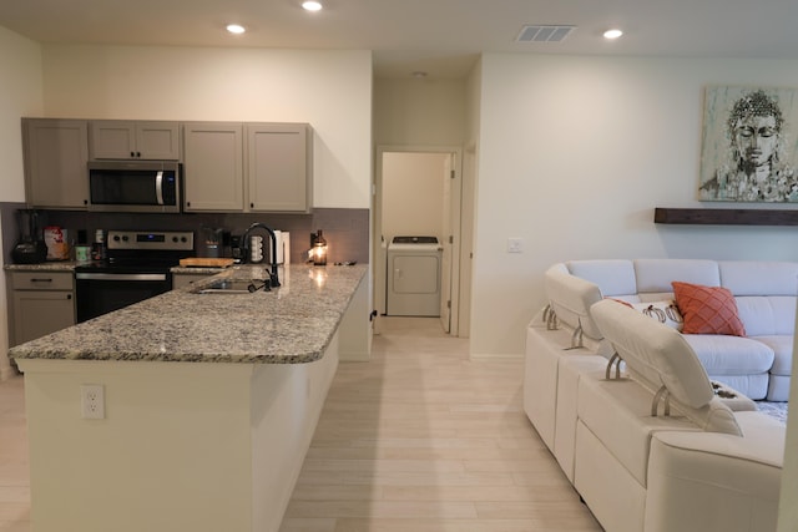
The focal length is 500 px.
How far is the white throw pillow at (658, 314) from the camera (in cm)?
367.2
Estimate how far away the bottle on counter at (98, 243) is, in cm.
427.7
